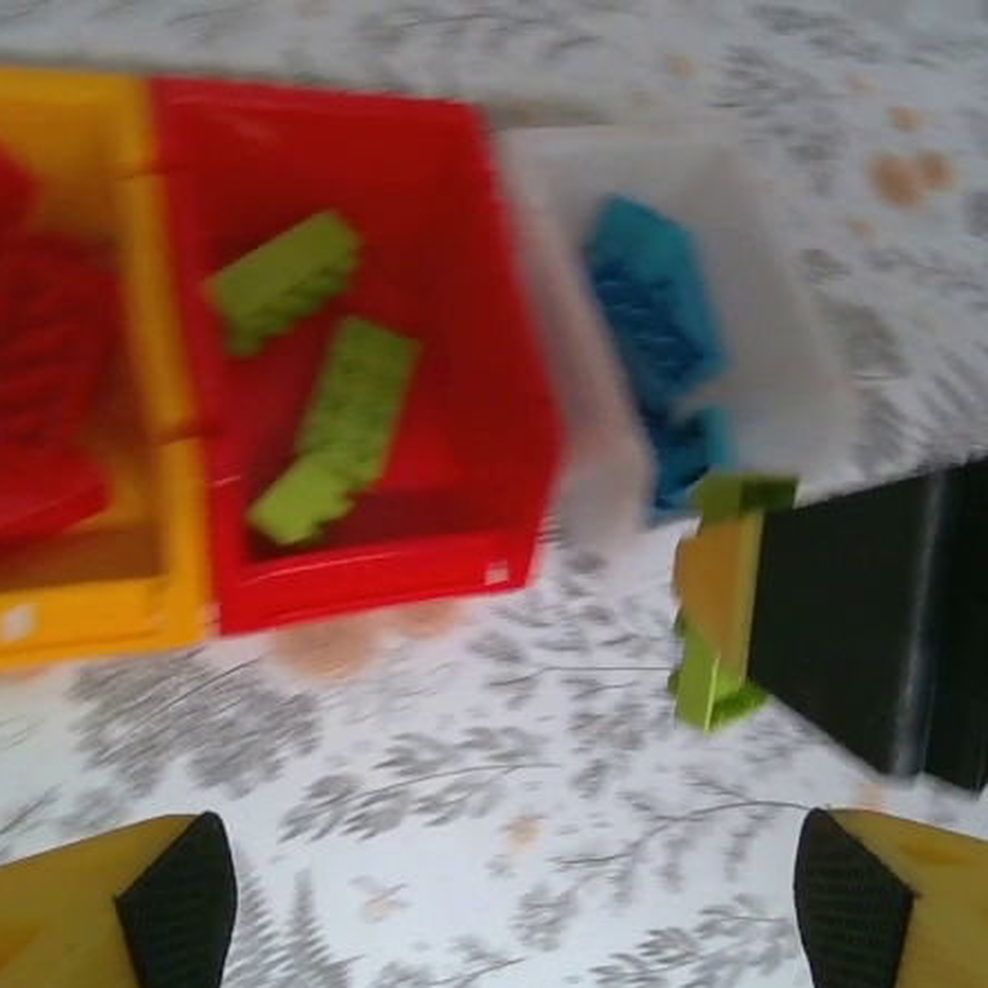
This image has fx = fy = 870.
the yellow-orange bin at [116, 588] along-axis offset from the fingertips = 16.3 centimeters
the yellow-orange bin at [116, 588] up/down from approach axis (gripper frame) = down: 5.9 centimeters
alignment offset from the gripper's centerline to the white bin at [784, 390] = right: 12.2 centimeters, then down: 3.6 centimeters
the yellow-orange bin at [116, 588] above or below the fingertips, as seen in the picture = above
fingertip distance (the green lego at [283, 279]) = 27.9 centimeters
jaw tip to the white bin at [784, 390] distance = 32.3 centimeters
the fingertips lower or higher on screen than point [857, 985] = higher
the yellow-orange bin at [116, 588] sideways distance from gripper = left: 12.0 centimeters
